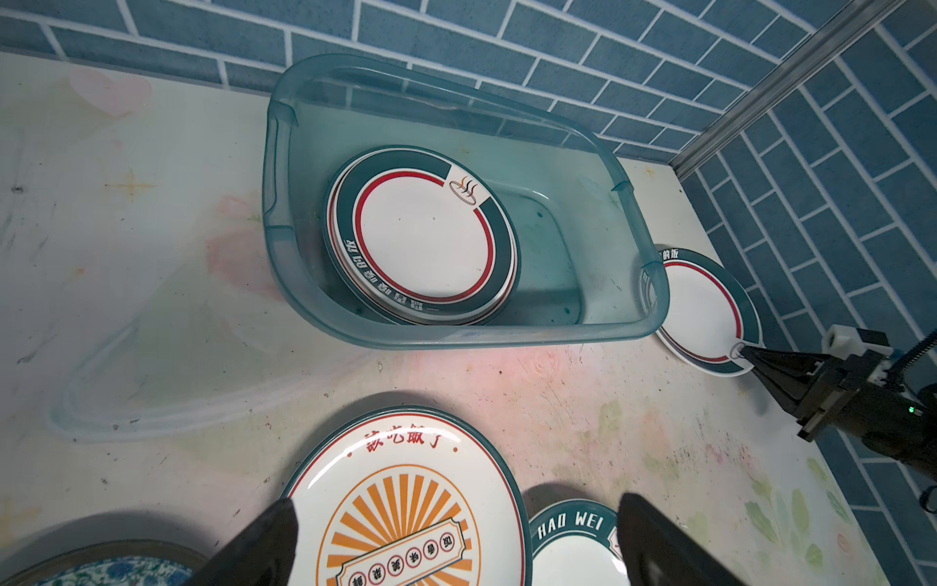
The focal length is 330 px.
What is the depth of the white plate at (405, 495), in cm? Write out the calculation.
Real size: about 16.8 cm
Edges: (288, 496), (519, 496)
Apparent size = 519 - 288 = 231 px
Depth = focal length * real size / apparent size = 330 * 16.8 / 231 = 24.0 cm
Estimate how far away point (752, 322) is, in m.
0.470
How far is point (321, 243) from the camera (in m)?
0.303
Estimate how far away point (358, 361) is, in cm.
27.9
